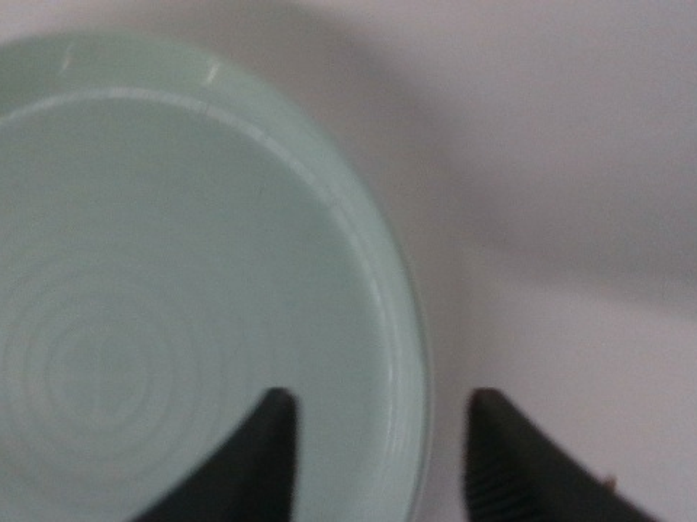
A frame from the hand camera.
depth from camera for the surface at 494,257
No need to be exact. Tell me briefly.
160 mm from the camera.
Which is the more distant of the surface at 662,321 and the surface at 10,335? Tell me briefly.
The surface at 10,335, I'd say.
what is distance between the surface at 494,257 and the surface at 169,399
No need to be exact. Tell me briefly.
Roughly 91 mm in a straight line.
Guess how far the surface at 169,399 is from the lens. No need to be exact. Answer in a sentence.
That's 171 mm.
How far are the surface at 459,369 and the surface at 199,296 from each other? No need to be exact. Tell me briefly.
69 mm or so.
